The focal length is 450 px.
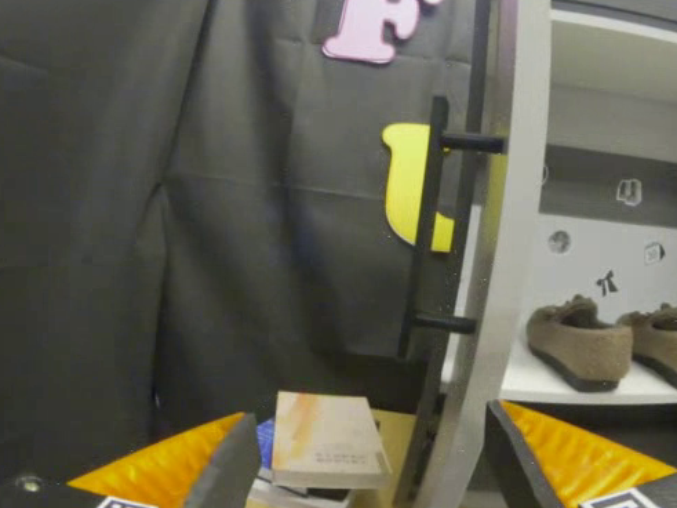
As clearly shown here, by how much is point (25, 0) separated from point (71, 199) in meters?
0.46

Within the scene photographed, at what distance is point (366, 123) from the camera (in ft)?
3.30

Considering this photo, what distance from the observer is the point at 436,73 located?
97.0 cm

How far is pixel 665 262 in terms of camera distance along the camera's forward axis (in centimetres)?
61.6

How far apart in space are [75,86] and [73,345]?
24.08 inches

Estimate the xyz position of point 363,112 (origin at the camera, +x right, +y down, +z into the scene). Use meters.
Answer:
(0.058, -0.384, 1.005)

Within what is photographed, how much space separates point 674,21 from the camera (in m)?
0.46

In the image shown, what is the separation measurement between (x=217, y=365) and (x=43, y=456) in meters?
0.55

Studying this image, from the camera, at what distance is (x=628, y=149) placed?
0.61 meters

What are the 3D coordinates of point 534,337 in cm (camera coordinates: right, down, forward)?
(26.9, 14.0, 56.3)

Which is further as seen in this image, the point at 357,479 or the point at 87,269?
the point at 87,269

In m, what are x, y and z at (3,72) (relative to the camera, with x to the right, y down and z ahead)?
(-0.605, -0.330, 0.548)

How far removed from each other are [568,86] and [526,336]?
0.48m

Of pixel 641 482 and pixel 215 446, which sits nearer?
pixel 641 482

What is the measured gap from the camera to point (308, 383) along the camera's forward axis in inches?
42.96

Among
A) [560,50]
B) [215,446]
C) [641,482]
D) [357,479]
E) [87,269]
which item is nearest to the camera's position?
[641,482]

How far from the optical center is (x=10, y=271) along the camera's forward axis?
2.148 feet

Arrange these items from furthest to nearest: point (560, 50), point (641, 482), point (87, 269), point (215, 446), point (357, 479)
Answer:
point (87, 269) → point (357, 479) → point (560, 50) → point (215, 446) → point (641, 482)

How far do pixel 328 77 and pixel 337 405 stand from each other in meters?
0.86

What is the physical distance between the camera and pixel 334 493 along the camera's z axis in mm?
683

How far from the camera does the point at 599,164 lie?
634mm

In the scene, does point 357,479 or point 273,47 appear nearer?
point 357,479

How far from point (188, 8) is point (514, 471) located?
49.35 inches
